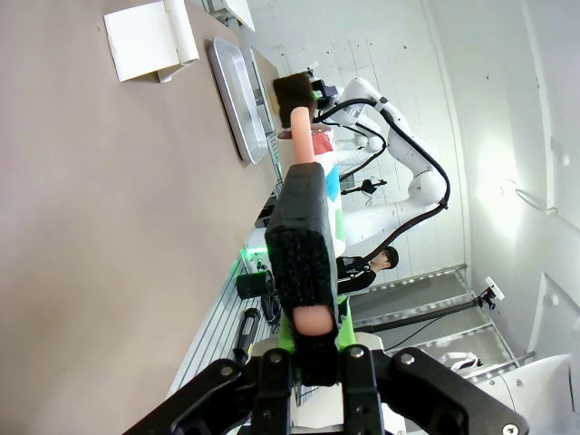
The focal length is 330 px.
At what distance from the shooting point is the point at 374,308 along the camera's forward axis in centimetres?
444.1

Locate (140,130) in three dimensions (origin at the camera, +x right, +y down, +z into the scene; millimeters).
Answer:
(-208, -138, 389)

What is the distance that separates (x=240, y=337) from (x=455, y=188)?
385.1 cm

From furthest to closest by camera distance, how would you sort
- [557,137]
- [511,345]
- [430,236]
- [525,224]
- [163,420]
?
[430,236] > [511,345] > [525,224] > [557,137] > [163,420]

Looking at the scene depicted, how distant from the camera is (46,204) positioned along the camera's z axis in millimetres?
220

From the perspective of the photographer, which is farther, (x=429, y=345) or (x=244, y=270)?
(x=429, y=345)

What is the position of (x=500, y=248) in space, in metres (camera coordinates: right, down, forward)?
(2.257, 0.156, 3.140)

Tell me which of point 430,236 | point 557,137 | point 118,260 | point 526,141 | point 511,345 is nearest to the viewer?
point 118,260

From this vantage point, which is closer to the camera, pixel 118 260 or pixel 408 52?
pixel 118 260

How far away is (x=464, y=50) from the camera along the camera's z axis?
2.688 meters

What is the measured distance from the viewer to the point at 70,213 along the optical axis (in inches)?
9.76

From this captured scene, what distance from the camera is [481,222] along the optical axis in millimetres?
3553

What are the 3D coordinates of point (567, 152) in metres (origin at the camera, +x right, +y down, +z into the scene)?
(1.884, -0.569, 1.667)

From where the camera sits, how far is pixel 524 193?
7.921 ft

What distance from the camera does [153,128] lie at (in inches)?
16.70

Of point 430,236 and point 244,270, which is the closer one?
point 244,270

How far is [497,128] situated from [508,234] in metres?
1.083

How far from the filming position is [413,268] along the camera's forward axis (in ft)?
14.709

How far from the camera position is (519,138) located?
2.265 m

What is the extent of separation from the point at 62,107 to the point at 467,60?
357.5cm

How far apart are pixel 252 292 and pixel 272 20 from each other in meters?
3.635

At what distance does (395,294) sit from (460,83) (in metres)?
2.983

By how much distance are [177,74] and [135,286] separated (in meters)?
0.403
